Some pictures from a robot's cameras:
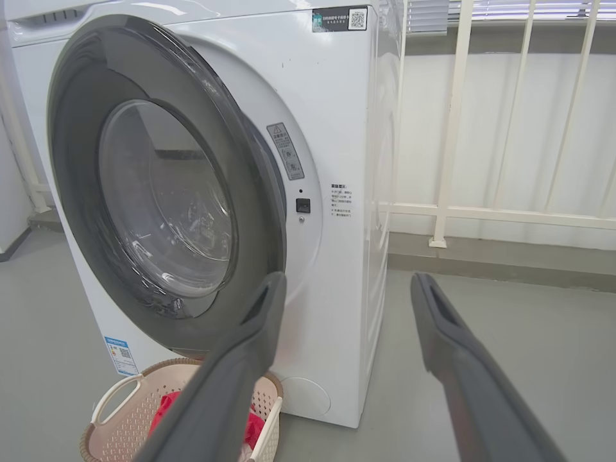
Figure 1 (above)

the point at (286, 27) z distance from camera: 38.1cm
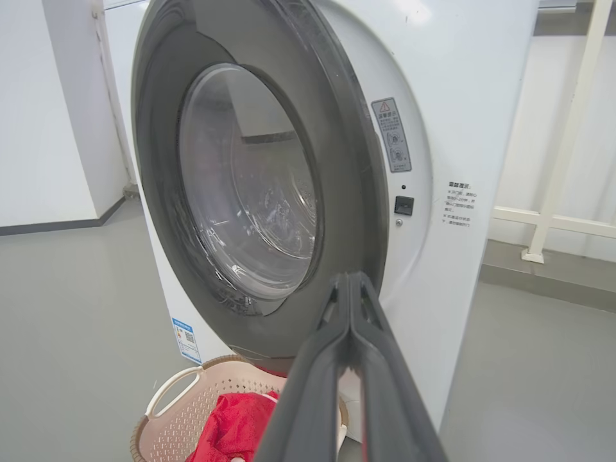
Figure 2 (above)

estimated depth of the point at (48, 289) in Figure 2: 108.5cm
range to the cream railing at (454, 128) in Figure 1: 102.8cm
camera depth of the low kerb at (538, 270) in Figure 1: 106.1cm
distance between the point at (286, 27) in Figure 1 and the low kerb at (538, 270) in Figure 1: 116.1cm
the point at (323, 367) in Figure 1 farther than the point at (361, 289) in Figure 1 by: 7.4cm
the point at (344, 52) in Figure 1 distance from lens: 36.8cm
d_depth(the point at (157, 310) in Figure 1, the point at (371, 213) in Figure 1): 9.5cm
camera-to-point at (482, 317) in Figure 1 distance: 89.8cm
